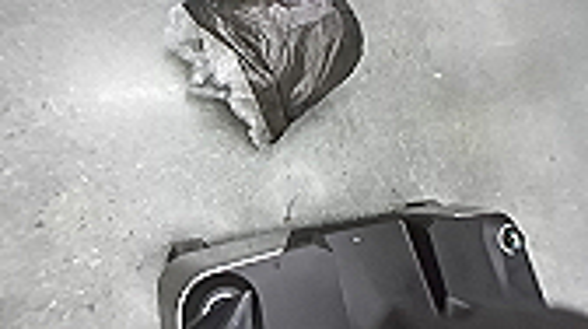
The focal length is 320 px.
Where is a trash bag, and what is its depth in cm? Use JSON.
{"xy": [271, 50], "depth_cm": 60.3}
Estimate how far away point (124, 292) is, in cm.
62.3
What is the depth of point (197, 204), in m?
0.698
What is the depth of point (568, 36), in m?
1.389
